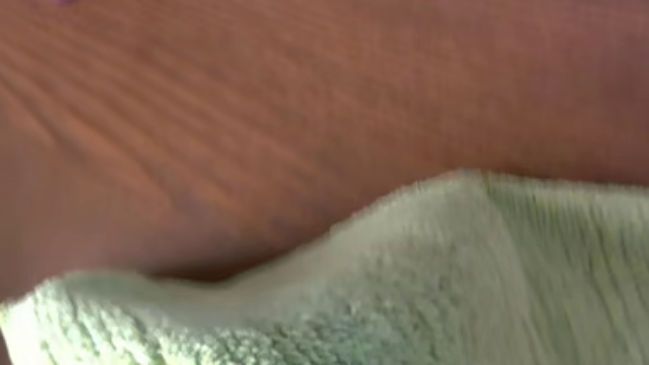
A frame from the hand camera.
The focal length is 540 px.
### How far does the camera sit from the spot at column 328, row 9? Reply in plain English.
Close to 11.5 in.

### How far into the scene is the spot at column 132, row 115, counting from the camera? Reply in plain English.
It's 11.6 in away.

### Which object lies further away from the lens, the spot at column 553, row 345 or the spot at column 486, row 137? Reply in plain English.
Farther: the spot at column 486, row 137

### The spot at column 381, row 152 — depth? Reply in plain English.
Maybe 10.3 in.

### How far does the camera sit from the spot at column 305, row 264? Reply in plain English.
9.4 in, roughly.

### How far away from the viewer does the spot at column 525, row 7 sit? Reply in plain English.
Somewhere near 10.7 in.

